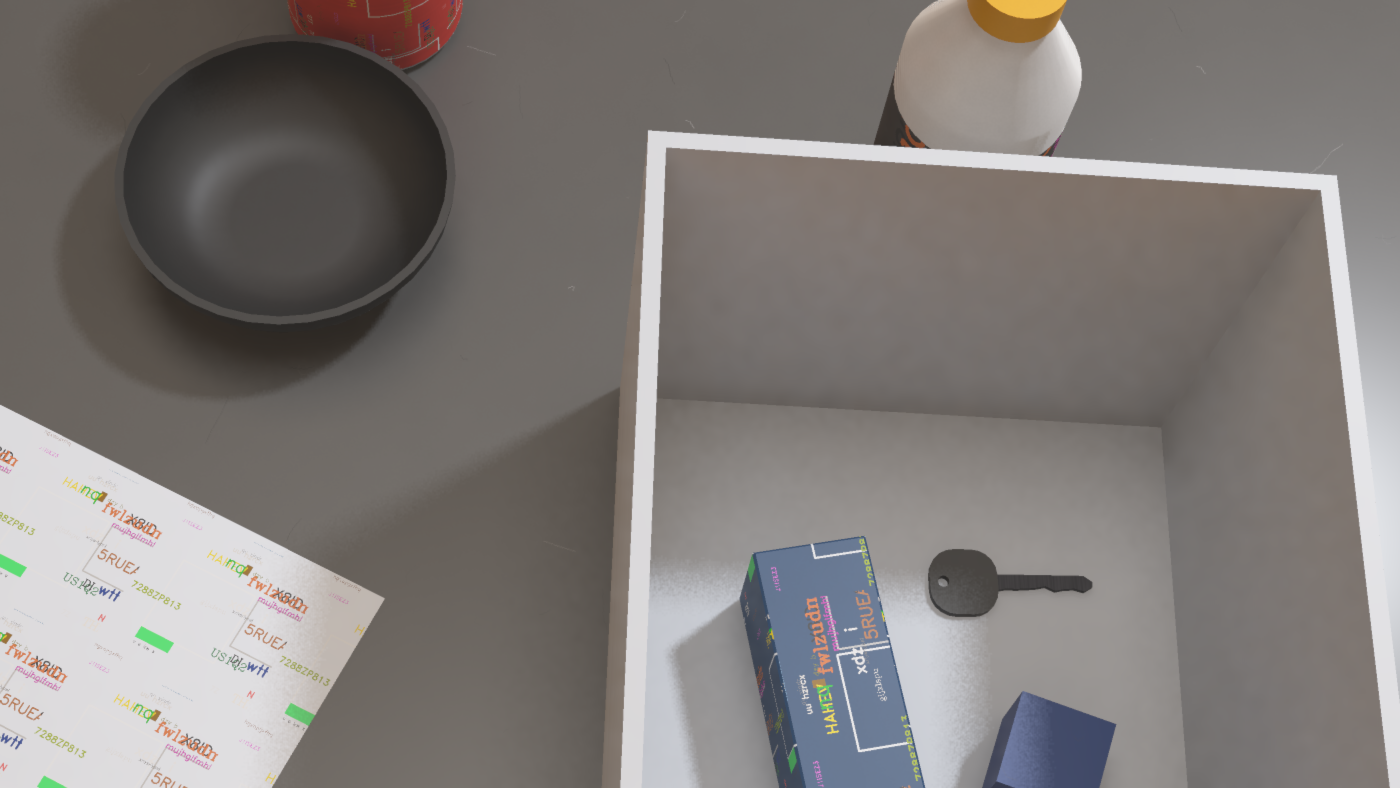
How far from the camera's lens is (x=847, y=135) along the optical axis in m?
0.810

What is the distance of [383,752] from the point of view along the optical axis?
0.694 m

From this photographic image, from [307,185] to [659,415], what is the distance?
156mm

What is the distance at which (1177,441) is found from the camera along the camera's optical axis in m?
0.743

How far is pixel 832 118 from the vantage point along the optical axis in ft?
2.665

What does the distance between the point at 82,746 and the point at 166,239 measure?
0.594 feet

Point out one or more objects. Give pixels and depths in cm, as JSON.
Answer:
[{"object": "key", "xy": [984, 583], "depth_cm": 73.0}]

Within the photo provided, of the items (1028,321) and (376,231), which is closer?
(1028,321)

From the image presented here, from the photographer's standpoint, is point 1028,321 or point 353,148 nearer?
point 1028,321

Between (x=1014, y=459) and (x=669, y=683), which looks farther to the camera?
(x=1014, y=459)

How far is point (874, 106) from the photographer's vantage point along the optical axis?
0.816 m

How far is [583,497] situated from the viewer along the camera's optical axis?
0.738 metres

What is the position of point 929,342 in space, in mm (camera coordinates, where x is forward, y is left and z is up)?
(708, -76, 17)

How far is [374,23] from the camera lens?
770 mm

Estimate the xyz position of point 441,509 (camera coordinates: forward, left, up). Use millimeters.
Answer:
(732, 89, -40)

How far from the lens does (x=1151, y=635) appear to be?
73.0 cm

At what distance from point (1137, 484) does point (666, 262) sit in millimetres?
203

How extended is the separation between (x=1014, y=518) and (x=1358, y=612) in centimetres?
19.0
